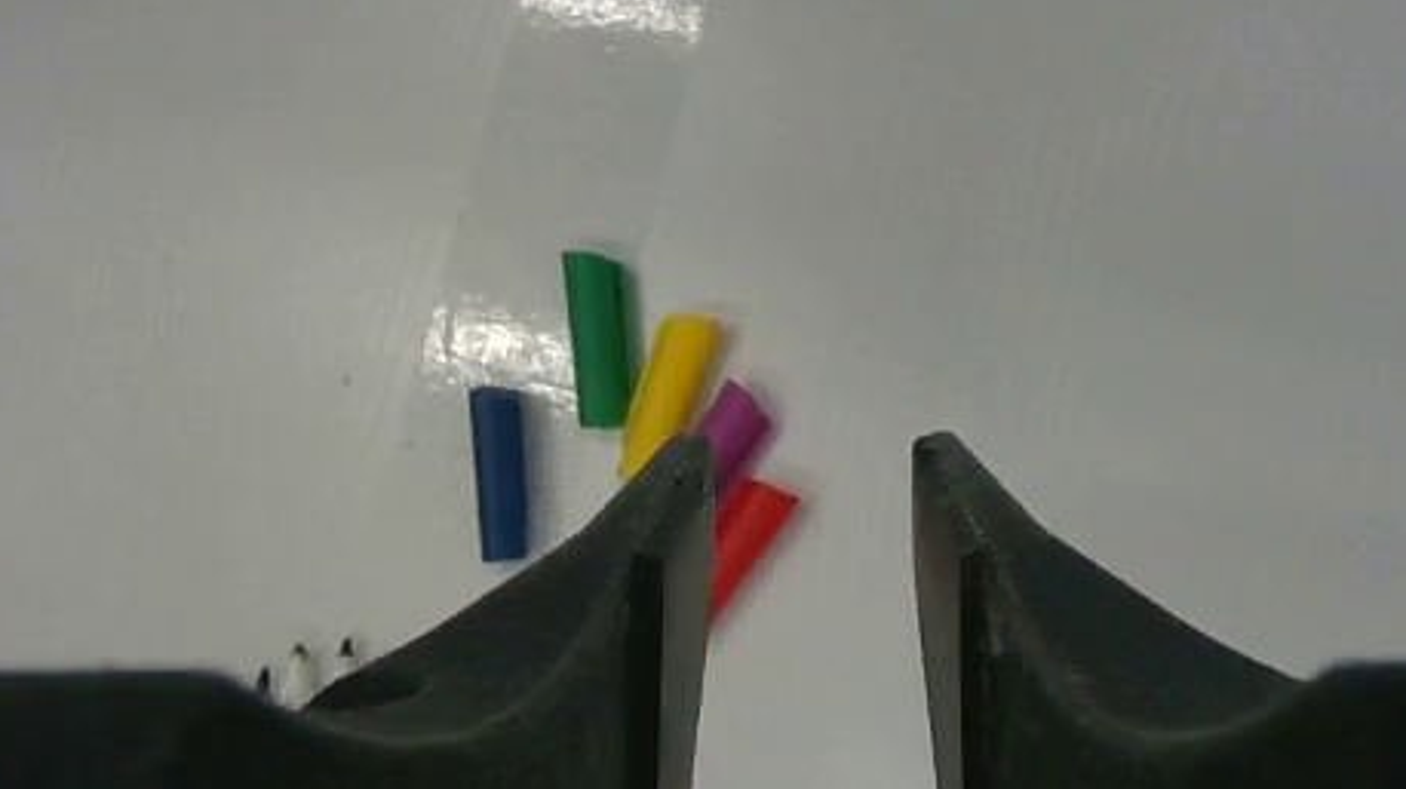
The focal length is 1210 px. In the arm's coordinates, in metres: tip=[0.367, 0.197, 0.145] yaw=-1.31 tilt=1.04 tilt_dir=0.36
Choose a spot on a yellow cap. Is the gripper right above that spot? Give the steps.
Yellow cap: at (689, 336)
Where the gripper would land: (914, 474)
Error right in the picture ~ -0.051 m
Error up in the picture ~ 0.031 m
Picture right, in the arm's axes = (cos(yaw), sin(yaw)) = (cos(-1.31), sin(-1.31)) = (0.258, -0.966)
Picture up, in the arm's axes = (-sin(yaw), cos(yaw)) = (0.966, 0.258)
Move = error right * picture right + error up * picture up = -0.051 * (0.258, -0.966) + 0.031 * (0.966, 0.258) = (0.017, 0.057) m
New position = tip + move = (0.367, 0.197) + (0.017, 0.057) = (0.384, 0.254) m
Length of the move = sqrt(0.017**2 + 0.057**2) = 0.059 m
Lined up (within 0.02 m)? 0.059 >= 0.02, so no
